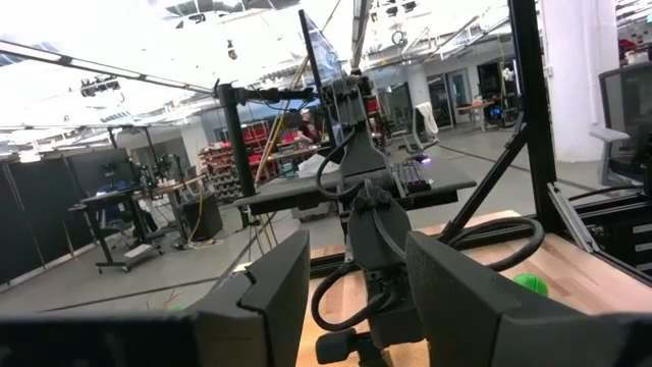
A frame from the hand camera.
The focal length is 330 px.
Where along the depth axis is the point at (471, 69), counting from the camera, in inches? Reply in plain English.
Relative to the camera, the point at (471, 69) sits at a depth of 208.9 in.
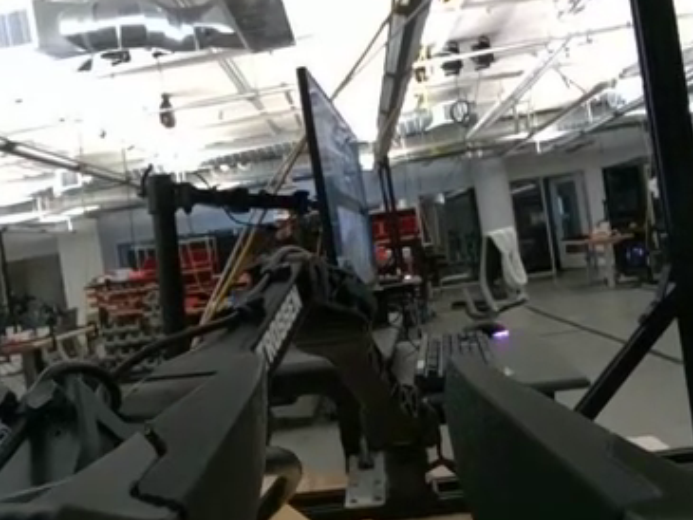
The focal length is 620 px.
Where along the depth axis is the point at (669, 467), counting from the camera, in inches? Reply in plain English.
Relative to the camera, the point at (669, 467) sits at a depth of 2.7 in.
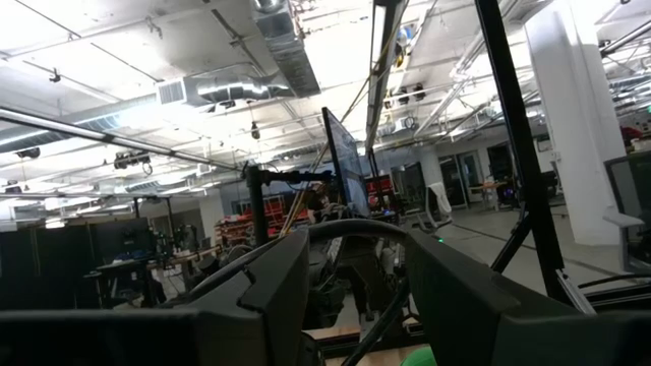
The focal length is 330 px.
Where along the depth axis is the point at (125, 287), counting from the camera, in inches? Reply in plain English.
Relative to the camera, the point at (125, 287) sits at a depth of 139.9 in.
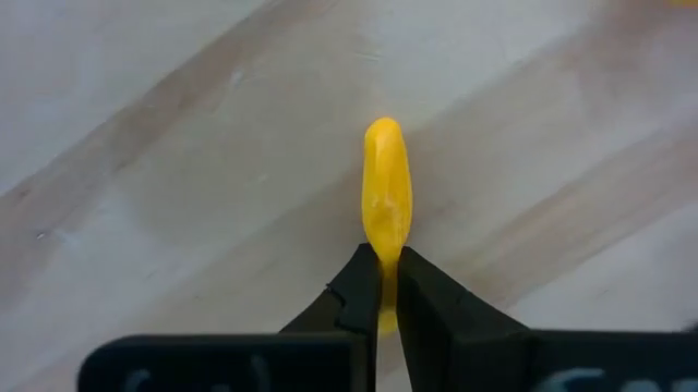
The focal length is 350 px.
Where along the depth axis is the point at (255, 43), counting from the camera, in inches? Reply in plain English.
Relative to the camera, the point at (255, 43) sits at a depth of 3.4 in.
